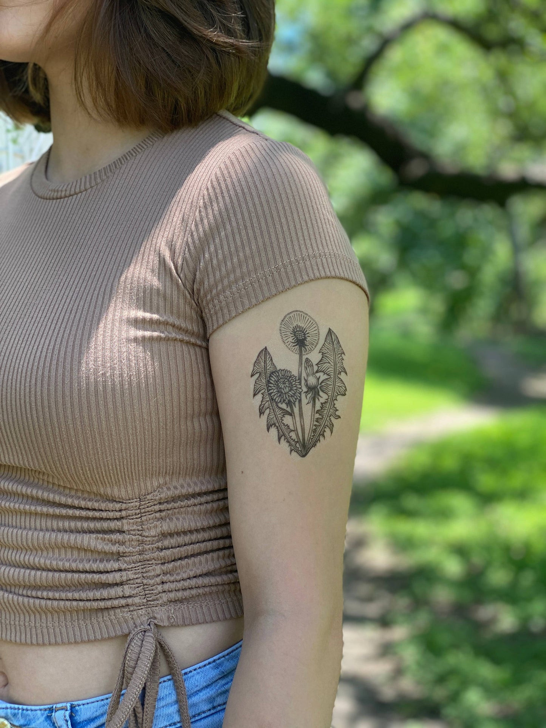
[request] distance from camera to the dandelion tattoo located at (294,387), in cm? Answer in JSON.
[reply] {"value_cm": 81.0}
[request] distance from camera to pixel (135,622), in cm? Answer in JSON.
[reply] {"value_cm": 83.1}
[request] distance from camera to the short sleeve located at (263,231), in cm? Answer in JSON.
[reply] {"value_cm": 79.7}
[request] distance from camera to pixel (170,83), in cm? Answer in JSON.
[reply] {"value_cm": 88.8}
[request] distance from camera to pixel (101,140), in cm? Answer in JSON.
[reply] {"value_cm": 94.5}
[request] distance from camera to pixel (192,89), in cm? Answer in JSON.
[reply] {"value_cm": 88.9}
